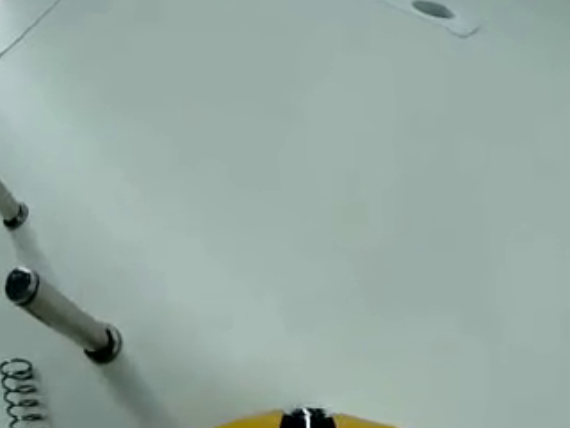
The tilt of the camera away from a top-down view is 35 deg.
